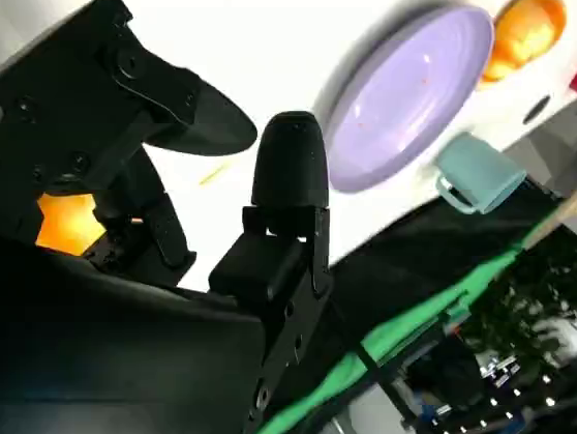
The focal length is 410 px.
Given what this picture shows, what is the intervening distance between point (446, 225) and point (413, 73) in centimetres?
80.3

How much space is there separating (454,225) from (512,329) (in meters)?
3.448

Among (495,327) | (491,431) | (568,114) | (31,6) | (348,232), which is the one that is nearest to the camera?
(31,6)

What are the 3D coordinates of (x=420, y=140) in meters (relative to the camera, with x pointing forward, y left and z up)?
(0.455, -0.145, 0.084)

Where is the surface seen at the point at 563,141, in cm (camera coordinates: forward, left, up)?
(186.6, -123.7, 34.1)

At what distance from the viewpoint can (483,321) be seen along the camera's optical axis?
12.836 feet

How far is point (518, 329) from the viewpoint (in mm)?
3909

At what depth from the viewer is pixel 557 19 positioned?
0.388m

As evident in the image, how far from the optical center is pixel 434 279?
3.319ft

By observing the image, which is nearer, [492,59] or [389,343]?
[492,59]

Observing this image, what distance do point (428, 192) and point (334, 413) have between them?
2.705 feet

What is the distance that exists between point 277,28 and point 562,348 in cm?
510.8

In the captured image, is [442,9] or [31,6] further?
[442,9]

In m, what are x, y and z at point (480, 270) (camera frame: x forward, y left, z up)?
(1.076, -0.503, -0.142)

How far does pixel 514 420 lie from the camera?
5.041m

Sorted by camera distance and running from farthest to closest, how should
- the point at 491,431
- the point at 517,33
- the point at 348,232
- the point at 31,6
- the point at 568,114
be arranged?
the point at 491,431 > the point at 568,114 > the point at 348,232 > the point at 517,33 > the point at 31,6

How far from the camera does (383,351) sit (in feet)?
3.473

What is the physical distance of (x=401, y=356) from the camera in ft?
4.363

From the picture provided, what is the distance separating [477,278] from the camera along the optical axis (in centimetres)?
111.9

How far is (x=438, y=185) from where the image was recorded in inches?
22.51

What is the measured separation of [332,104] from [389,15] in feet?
0.249

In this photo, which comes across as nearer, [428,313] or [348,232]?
[348,232]

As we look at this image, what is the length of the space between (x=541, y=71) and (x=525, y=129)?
201 mm
